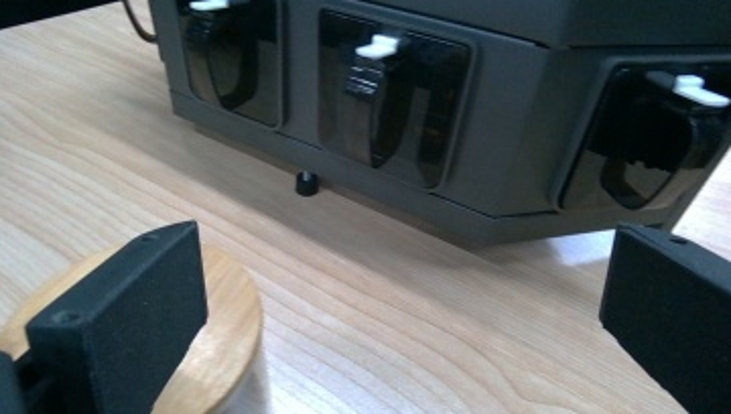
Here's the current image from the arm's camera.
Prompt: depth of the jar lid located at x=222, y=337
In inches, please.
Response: I'd say 4.6 inches.

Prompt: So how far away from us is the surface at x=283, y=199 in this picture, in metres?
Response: 0.297 metres.

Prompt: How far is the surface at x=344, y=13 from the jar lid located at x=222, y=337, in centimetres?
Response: Around 16.5 centimetres, point to point.

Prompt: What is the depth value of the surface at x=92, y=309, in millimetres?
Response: The camera is 61 millimetres from the surface at x=92, y=309.

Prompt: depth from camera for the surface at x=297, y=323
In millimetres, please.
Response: 224 millimetres or so.

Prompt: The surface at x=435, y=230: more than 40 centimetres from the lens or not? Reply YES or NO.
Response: NO

